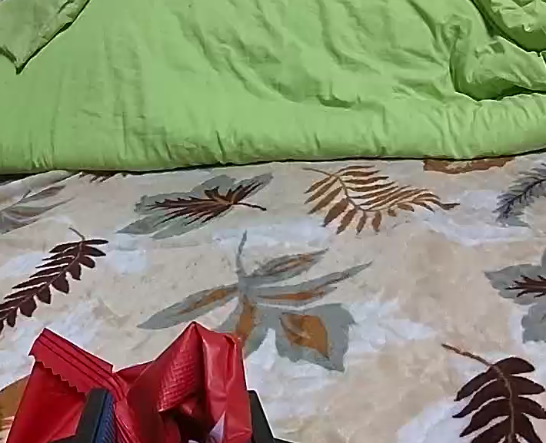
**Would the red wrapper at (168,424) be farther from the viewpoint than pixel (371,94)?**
Nope.

